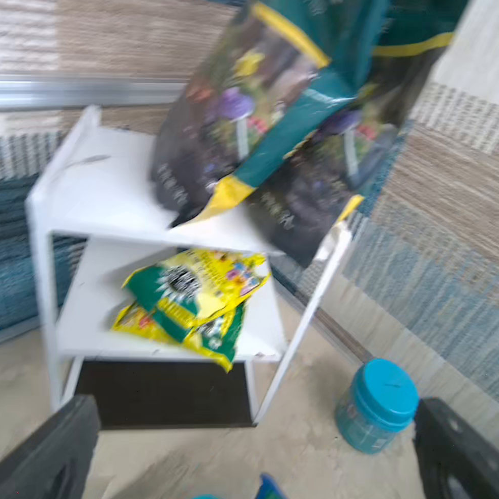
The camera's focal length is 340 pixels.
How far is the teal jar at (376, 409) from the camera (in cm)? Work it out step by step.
Real size ~ 14.2 cm
Endpoints: (356, 449), (399, 367)
Apparent size = sqrt((399 - 356)**2 + (449 - 367)**2) = 93 px
Distance = focal length * real size / apparent size = 340 * 14.2 / 93 = 51.9 cm
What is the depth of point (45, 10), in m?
0.39
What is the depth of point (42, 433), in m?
0.08
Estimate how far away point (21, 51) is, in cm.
40.2
